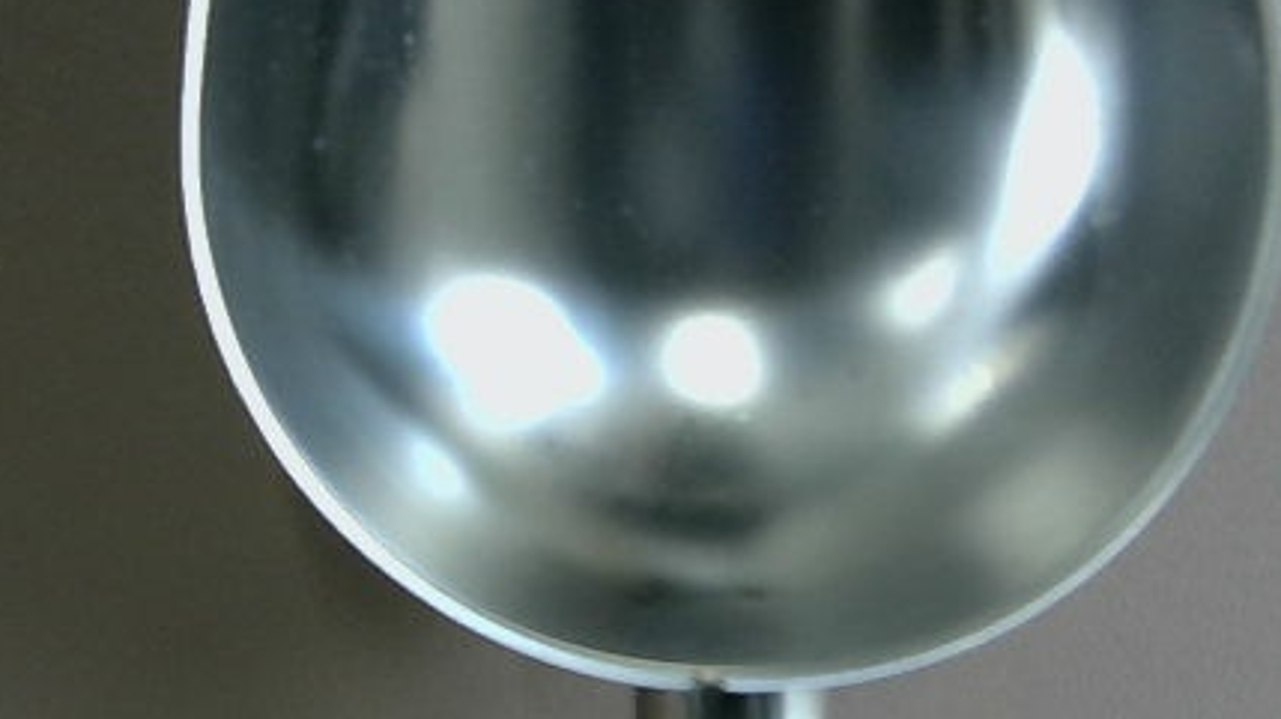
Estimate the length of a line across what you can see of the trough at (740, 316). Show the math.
Physical size ≈ 9.4 cm
Opposite edges: (210, 316), (1258, 316)
Size in pixels = 1258 - 210 = 1048 px
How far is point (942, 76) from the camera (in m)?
0.139
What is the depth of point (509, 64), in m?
0.138
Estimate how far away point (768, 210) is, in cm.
14.1
